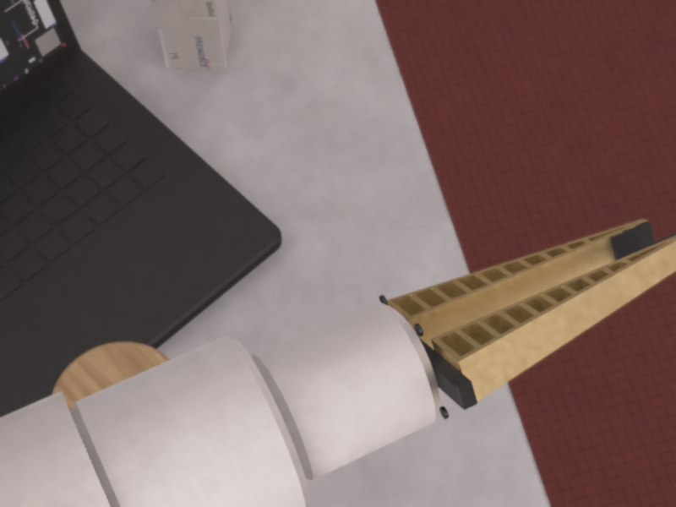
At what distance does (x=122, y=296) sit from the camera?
0.789m

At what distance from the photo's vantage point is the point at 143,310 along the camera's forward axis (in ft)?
2.573

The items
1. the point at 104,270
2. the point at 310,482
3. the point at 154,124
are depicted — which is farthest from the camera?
the point at 154,124

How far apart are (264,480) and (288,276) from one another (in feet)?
1.209

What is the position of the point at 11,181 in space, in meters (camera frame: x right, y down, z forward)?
(-0.209, -0.046, 0.834)

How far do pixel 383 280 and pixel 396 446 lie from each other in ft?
0.359

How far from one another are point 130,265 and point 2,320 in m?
0.083

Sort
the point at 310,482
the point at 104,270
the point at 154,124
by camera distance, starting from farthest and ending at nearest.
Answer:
the point at 154,124, the point at 104,270, the point at 310,482

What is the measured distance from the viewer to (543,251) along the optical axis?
52.5 centimetres

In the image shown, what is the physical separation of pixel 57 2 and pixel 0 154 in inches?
4.23

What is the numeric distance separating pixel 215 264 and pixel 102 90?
0.158 m

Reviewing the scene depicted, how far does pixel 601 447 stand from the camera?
4.734ft

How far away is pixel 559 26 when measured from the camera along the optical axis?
174.5cm

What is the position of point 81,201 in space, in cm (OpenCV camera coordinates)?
(-16.2, -3.3, 82.3)

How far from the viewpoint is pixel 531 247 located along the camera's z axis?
5.164 feet

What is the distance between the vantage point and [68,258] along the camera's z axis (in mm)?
804

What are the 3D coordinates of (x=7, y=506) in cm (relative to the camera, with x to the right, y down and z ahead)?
(-10.7, 8.2, 42.1)

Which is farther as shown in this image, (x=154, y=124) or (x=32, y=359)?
(x=154, y=124)

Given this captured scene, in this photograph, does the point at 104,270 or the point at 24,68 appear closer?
the point at 104,270

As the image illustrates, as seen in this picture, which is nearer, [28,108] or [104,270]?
[104,270]

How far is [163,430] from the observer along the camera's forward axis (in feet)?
1.441

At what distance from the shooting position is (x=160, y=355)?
0.649 metres

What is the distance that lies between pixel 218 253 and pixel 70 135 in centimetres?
13.5
